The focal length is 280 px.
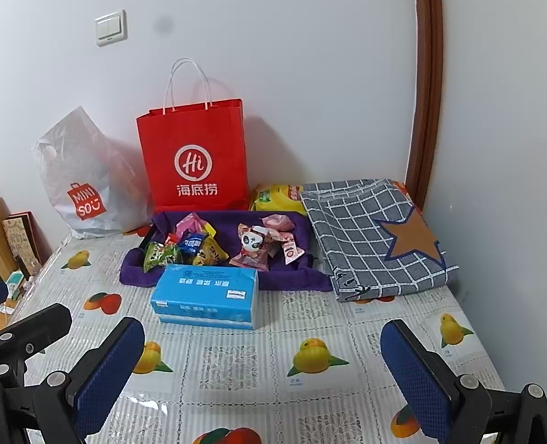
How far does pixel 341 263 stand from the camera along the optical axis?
0.466m

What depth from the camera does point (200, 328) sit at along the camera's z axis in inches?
15.73

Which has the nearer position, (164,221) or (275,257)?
(275,257)

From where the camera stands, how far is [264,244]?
0.499 metres

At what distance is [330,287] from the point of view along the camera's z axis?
1.541 feet

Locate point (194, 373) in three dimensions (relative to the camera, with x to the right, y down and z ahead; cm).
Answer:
(-10.6, 20.5, 32.9)

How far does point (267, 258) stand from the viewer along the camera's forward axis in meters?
0.539

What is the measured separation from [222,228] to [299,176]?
10.22 inches

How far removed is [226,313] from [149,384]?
15.3 centimetres

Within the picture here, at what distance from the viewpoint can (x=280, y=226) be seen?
0.587 metres

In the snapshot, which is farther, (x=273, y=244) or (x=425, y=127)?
(x=425, y=127)

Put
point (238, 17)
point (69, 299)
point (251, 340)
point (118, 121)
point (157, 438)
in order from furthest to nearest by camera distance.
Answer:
point (118, 121) > point (238, 17) > point (69, 299) > point (251, 340) > point (157, 438)

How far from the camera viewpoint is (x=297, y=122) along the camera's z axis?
26.34 inches

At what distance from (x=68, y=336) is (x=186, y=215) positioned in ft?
1.249

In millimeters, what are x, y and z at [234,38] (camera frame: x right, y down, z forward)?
(-86, -435, 551)

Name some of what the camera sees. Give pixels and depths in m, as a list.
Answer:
- purple cloth [303,279]: 0.463 m
- blue tissue pack [208,297]: 0.381 m
- yellow packet [275,197]: 0.667 m

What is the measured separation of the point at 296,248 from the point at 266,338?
0.582 ft

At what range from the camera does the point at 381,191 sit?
0.639 m
